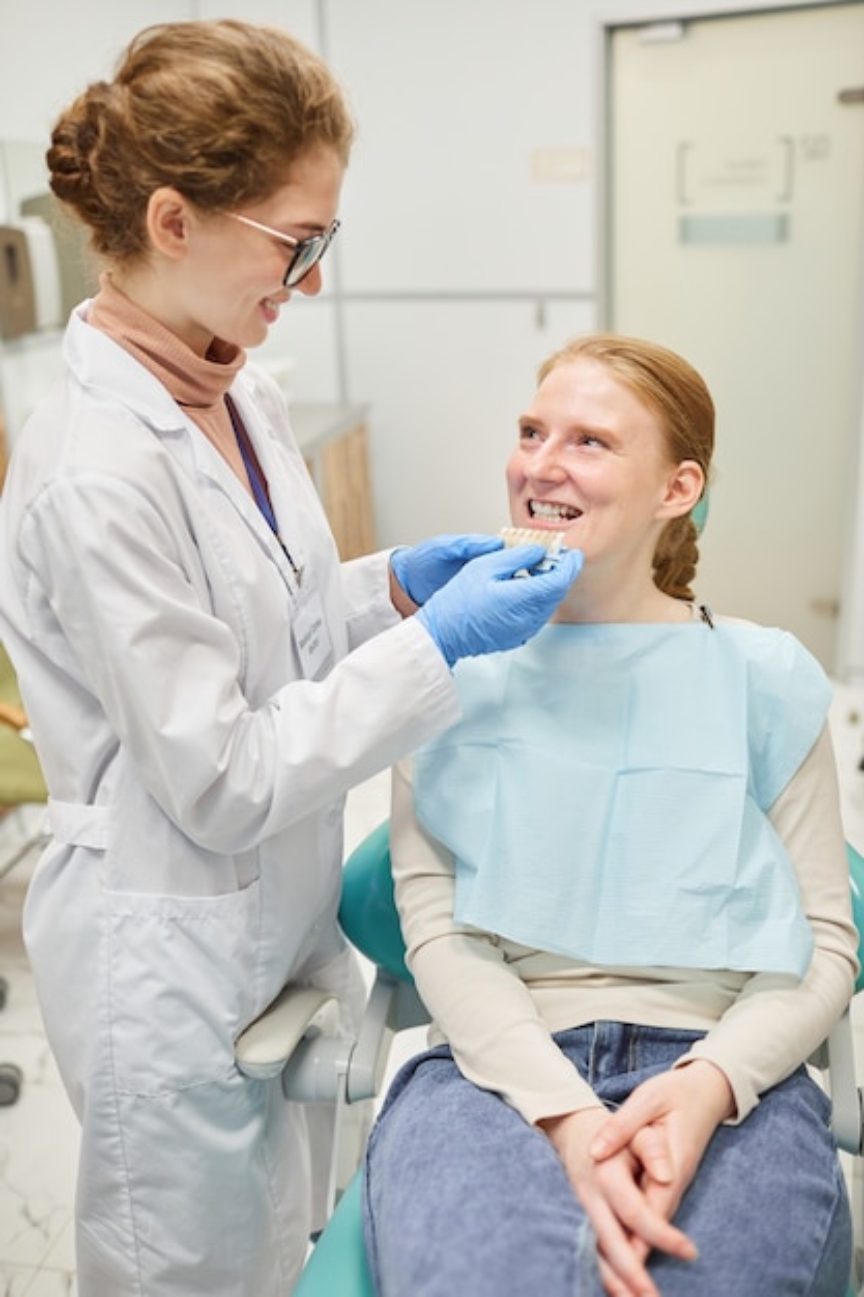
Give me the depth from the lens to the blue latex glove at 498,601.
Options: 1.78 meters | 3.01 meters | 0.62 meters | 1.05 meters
1.78 meters
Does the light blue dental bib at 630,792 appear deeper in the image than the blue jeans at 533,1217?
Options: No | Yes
Yes
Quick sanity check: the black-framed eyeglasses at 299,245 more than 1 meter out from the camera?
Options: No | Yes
Yes
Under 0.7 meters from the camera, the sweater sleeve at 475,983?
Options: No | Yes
No
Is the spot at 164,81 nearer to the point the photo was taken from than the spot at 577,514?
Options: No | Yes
Yes
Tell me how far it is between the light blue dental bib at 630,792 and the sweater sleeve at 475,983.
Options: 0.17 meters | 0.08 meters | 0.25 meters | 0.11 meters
0.25 meters
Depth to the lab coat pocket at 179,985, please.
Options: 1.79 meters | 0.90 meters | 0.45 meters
1.79 meters
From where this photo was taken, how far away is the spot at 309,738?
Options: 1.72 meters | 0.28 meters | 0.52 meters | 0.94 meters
1.72 meters
